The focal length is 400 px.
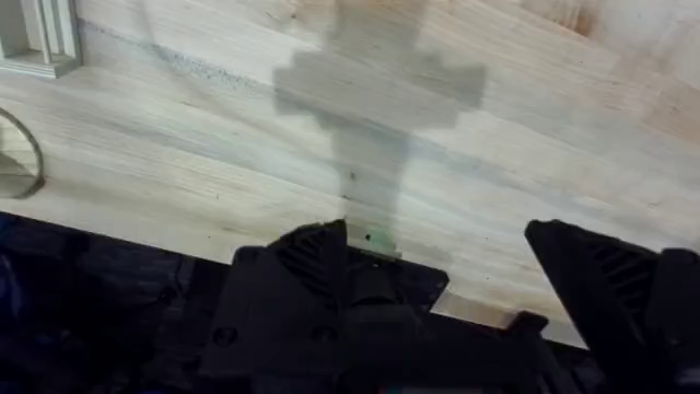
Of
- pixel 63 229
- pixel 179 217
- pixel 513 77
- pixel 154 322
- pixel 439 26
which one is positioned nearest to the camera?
pixel 439 26

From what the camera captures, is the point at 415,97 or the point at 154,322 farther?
the point at 154,322

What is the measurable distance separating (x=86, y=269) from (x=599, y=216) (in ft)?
4.75

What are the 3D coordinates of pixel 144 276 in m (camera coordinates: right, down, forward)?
(-0.682, 0.254, 1.344)

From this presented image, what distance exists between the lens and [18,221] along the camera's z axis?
49.83 inches

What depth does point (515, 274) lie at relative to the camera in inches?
19.96

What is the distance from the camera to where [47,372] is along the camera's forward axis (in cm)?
120.6

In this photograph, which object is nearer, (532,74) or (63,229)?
(532,74)

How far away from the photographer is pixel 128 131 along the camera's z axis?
1.257 feet

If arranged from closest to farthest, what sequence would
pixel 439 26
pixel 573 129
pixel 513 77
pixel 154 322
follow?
pixel 439 26, pixel 513 77, pixel 573 129, pixel 154 322

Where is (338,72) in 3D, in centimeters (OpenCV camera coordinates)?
(-0.8, -11.7, 36.3)

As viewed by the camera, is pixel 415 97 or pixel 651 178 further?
pixel 651 178

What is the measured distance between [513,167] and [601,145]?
9.1cm

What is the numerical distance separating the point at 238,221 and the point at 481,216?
276 mm

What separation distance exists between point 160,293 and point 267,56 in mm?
1254

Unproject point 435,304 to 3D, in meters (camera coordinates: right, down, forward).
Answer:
(0.119, 0.138, 0.531)

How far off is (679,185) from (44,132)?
2.192 ft

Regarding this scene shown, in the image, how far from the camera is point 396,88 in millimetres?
374

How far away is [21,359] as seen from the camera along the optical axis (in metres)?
1.17

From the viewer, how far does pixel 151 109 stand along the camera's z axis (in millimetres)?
373

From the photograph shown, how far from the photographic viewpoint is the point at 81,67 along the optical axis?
0.35m

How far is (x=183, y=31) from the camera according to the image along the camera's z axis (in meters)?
0.34
